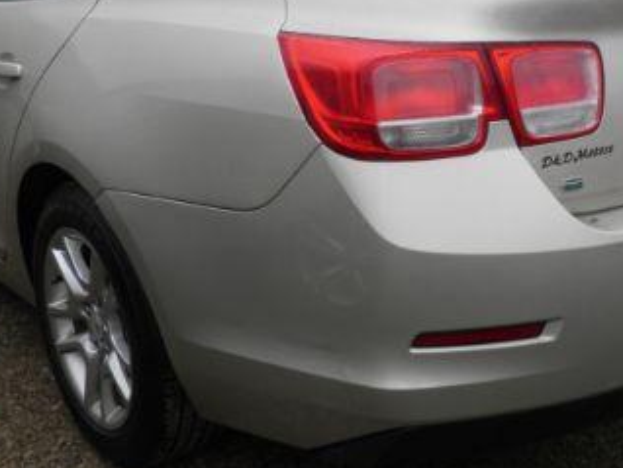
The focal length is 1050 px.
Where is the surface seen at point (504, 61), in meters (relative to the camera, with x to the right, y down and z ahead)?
(0.34, -0.30, 1.80)

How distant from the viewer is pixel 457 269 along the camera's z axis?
1.77 m

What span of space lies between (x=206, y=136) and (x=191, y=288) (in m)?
0.31

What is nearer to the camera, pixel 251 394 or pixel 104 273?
pixel 251 394

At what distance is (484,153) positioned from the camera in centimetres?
181

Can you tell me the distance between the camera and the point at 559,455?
2.64 metres

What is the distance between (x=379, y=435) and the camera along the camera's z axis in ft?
6.28

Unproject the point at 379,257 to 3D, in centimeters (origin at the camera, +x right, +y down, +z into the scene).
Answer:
(11, 4, 177)

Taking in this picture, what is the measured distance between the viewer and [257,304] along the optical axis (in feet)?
6.51

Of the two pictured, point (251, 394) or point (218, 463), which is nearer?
point (251, 394)

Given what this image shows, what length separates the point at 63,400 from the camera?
2866 millimetres

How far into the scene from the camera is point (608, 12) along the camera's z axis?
1.88 m

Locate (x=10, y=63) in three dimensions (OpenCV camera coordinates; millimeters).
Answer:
(-764, -434, 2676)

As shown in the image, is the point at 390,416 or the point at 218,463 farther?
the point at 218,463

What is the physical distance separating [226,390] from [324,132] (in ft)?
1.99

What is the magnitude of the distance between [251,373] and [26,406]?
3.81ft

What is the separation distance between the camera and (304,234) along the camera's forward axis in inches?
73.1

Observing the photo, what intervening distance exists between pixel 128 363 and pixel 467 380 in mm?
922

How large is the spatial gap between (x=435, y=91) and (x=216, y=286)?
582 millimetres

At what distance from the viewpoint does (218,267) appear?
2.03 m

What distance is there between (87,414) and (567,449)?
47.0 inches
